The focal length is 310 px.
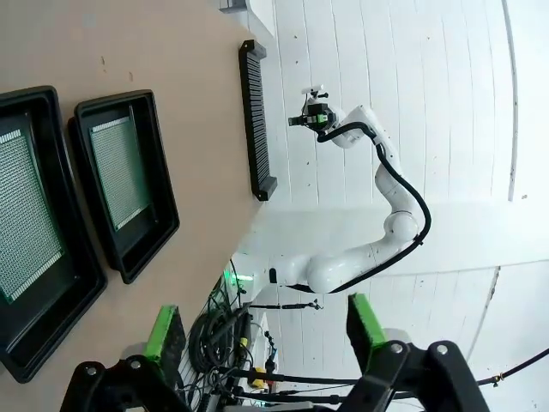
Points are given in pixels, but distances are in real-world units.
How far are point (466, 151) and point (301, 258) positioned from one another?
1.63 m

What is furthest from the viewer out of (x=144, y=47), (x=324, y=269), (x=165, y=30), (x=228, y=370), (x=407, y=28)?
(x=407, y=28)

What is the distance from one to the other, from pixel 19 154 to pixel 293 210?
2022 millimetres

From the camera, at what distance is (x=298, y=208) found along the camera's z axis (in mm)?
2216

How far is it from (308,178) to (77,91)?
194.3cm

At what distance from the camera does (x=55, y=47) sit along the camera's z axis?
0.679 ft

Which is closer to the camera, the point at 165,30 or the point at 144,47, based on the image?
the point at 144,47

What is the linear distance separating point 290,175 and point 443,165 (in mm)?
1105

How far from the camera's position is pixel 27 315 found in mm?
185

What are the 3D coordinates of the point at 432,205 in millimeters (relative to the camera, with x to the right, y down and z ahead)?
(1144, -34, 2046)

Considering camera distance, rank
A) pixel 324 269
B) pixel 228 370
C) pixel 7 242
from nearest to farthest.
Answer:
pixel 7 242
pixel 228 370
pixel 324 269

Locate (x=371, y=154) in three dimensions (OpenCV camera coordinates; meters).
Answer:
(0.656, -0.382, 2.017)

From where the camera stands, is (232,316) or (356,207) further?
(356,207)

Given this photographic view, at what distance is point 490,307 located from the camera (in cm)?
230.4

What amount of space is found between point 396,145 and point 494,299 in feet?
5.78

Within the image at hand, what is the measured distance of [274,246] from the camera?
2281mm

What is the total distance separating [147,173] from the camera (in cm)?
38.0

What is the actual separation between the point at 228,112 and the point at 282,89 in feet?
4.52

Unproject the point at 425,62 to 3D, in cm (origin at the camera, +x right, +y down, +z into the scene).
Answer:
(100.6, -98.9, 174.1)

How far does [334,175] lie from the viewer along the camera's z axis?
82.88 inches

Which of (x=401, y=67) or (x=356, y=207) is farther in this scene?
(x=356, y=207)

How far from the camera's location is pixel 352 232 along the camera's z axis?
216.0 centimetres

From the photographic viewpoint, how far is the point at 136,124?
0.35 meters
